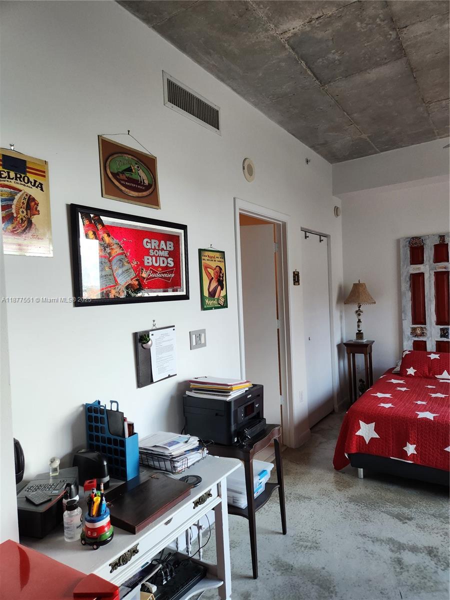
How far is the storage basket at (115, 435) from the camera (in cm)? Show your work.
Opposite edges: (112, 400), (117, 480)
True span ~ 35.4 cm
Span in the image = sqrt((117 - 112)**2 + (480 - 400)**2) = 80 px
Focal length ~ 400 px
Depth = focal length * true span / span in the image = 400 * 35.4 / 80 = 177.0 cm
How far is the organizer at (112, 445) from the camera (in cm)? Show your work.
Opposite edges: (112, 400), (117, 480)
True span ~ 35.5 cm
Span in the image = sqrt((117 - 112)**2 + (480 - 400)**2) = 80 px
Depth = focal length * true span / span in the image = 400 * 35.5 / 80 = 177.5 cm
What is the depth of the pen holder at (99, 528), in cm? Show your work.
Opposite edges: (106, 507), (106, 544)
True span ~ 11.9 cm
Span in the image = 544 - 507 = 37 px
Depth = focal length * true span / span in the image = 400 * 11.9 / 37 = 128.6 cm
